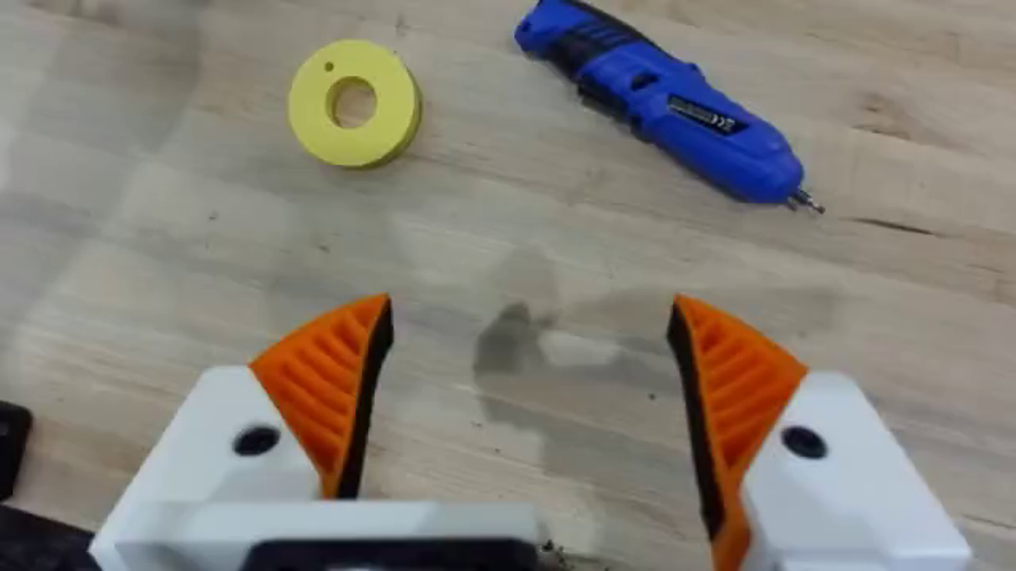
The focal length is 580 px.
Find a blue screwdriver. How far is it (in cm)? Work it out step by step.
Location: (659, 103)
Edge pixels: (653, 144), (701, 71)
Size in the image = sqrt((701 - 653)**2 + (144 - 71)**2) = 87 px
Actual size ~ 5.4 cm
Distance = focal length * actual size / size in the image = 580 * 5.4 / 87 = 36.0 cm
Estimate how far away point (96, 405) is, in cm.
42.5
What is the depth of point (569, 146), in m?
0.407
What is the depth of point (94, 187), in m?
0.430
